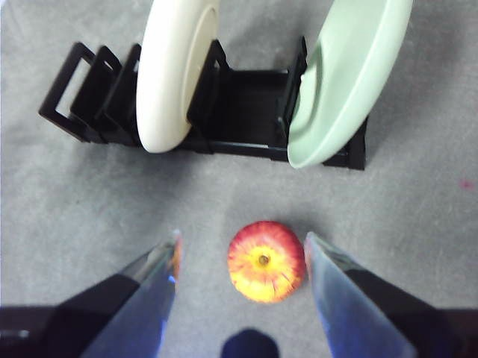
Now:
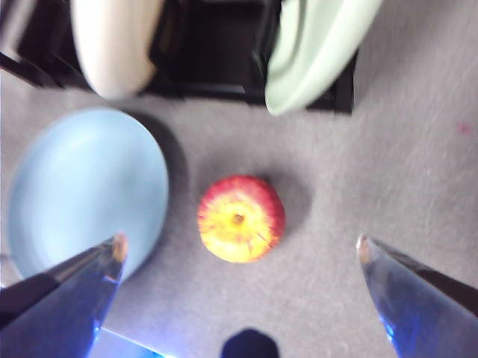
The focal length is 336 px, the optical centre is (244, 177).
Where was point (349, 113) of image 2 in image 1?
[362, 169]
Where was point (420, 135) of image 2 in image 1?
[427, 189]
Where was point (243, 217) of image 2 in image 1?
[268, 258]
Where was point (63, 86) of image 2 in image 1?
[106, 141]
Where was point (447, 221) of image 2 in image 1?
[457, 269]
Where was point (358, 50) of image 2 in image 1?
[369, 114]
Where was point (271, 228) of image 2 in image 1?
[294, 269]
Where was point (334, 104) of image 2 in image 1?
[348, 160]
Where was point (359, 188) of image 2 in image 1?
[374, 236]
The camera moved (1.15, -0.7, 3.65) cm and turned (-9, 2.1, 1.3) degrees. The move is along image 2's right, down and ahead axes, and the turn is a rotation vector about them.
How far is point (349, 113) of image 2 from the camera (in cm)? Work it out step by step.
In image 1: (362, 169)
Lens distortion: small
With the camera's turn undone = (362, 169) rotated by (9, -2.1, -1.3) degrees = (349, 113)
Shift in x = 349 - 349 = 0 px, too small to triangulate
Estimated depth ~ 30.6 cm
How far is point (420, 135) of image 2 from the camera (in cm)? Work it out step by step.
In image 1: (427, 189)
Lens distortion: small
With the camera's turn undone = (427, 189) rotated by (9, -2.1, -1.3) degrees = (412, 132)
Shift in x = 412 - 420 = -8 px, too small to triangulate
Estimated depth ~ 28.6 cm
